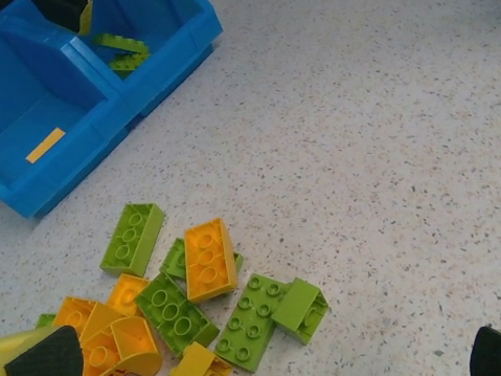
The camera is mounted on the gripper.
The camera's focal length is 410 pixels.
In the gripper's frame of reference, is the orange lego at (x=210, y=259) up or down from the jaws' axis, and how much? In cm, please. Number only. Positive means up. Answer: -10.2
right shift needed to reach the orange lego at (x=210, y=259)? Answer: No
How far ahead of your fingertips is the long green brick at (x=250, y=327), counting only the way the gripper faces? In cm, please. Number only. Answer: 14.1
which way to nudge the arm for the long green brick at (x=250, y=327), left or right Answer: left
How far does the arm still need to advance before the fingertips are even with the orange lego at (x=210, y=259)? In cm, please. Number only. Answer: 18.0
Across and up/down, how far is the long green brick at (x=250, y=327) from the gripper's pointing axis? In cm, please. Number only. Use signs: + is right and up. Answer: -1.7, -13.1
